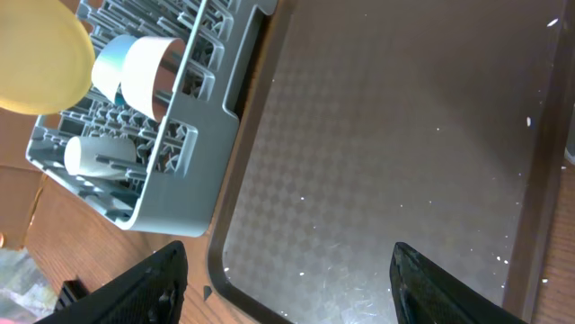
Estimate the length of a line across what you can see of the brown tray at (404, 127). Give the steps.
True span ~ 31.6 cm
Edges: (230, 161), (561, 161)
Span in pixels = 561 - 230 = 331 px
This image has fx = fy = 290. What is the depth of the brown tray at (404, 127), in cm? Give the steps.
Distance from the camera = focal length * true span / span in pixels = 290 * 31.6 / 331 = 27.7 cm
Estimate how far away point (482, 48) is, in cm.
24.5
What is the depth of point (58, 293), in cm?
58.9
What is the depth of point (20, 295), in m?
0.80
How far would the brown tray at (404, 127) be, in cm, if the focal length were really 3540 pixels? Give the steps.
Distance from the camera = focal length * true span / span in pixels = 3540 * 31.6 / 331 = 338.0 cm
